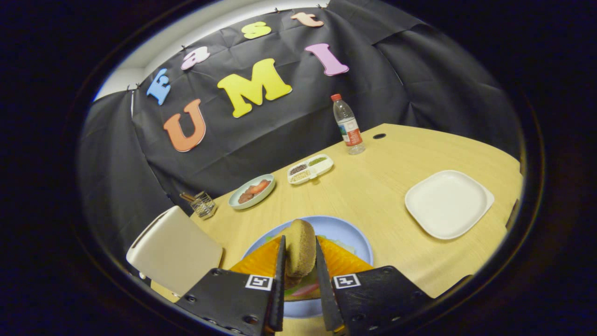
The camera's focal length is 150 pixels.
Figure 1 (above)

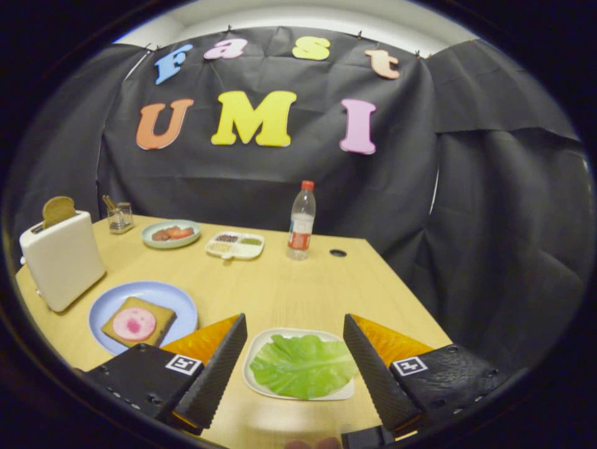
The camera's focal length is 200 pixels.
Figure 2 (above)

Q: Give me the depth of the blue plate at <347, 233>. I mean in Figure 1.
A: 19.0 centimeters
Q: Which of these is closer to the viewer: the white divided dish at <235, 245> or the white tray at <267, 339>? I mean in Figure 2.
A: the white tray
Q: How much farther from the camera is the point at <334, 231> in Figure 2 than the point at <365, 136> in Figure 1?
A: 30.9 centimeters
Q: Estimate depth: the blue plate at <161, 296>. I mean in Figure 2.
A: 28.2 centimeters
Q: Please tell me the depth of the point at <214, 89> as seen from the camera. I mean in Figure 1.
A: 62.7 centimeters
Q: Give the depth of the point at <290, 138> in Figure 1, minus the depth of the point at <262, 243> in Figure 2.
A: 18.2 centimeters
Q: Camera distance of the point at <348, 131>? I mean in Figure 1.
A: 45.1 centimeters
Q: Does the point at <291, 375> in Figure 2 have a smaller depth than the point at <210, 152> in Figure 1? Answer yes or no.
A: yes
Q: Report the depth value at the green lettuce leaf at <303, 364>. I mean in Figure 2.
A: 19.7 centimeters
